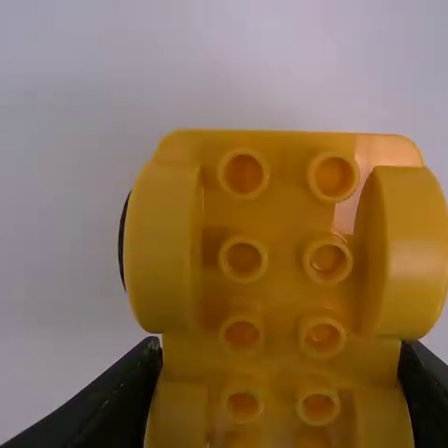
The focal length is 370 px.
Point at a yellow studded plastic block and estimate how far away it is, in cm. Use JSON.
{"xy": [284, 301], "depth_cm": 7.4}
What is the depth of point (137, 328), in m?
0.153
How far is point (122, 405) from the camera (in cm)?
6.0
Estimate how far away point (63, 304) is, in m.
0.146
